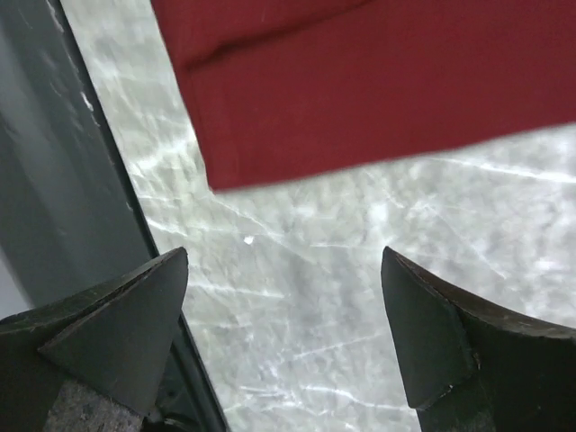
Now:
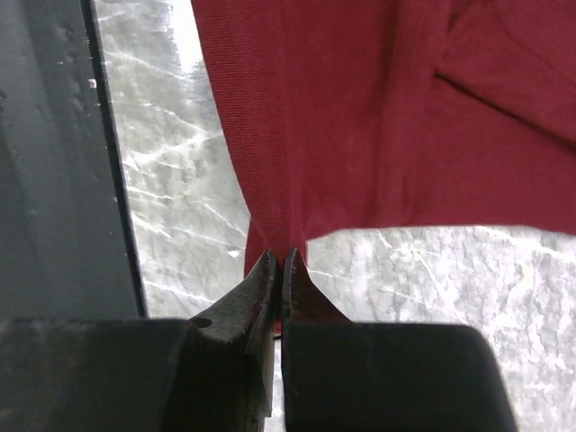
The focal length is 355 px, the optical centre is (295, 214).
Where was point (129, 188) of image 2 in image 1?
[140, 196]
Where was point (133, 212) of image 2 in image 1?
[148, 218]
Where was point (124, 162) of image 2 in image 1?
[131, 173]
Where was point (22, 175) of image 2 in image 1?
[46, 201]
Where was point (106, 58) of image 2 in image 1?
[96, 81]
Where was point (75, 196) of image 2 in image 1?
[94, 212]
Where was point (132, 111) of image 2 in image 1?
[127, 123]
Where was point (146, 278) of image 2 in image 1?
hidden
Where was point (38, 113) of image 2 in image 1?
[47, 143]
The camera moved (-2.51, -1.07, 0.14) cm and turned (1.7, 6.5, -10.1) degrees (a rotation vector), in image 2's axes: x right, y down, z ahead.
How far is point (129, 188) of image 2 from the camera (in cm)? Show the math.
Same point in image 1: (140, 196)
Lens distortion: small
Corrected for the turn = (140, 196) rotated by (-1.7, -6.5, 10.1) degrees = (95, 174)
Disparity in x = 95 − 129 = -34 px
Pixels from centre = 95 − 295 = -200 px
Depth = (focal length × move right − pixels from centre × move ahead) / disparity = (355 × (-2.51) − (-200) × 0.14) / (-34) = (-891.05 − (-28)) / (-34) = -863.05 / (-34) = 25.4 cm
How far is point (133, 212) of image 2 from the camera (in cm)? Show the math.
Same point in image 1: (148, 218)
Lens distortion: small
Corrected for the turn = (148, 218) rotated by (-1.7, -6.5, 10.1) degrees = (99, 198)
Disparity in x = 99 − 133 = -34 px
Pixels from centre = 99 − 295 = -196 px
Depth = (focal length × move right − pixels from centre × move ahead) / disparity = (355 × (-2.51) − (-196) × 0.14) / (-34) = (-891.05 − (-27.44)) / (-34) = -863.61 / (-34) = 25.4 cm
